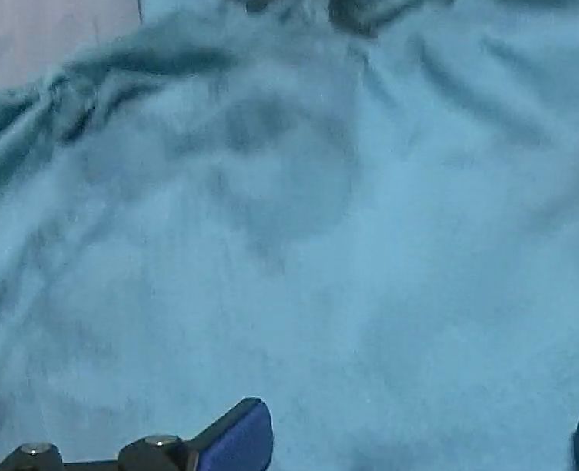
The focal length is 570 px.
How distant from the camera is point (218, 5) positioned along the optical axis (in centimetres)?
40.6

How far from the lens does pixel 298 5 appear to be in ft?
1.274

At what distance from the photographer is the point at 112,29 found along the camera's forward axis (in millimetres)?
426

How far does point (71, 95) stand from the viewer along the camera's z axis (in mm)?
288

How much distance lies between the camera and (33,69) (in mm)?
400

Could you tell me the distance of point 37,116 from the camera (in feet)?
0.877

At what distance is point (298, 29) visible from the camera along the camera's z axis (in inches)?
14.21
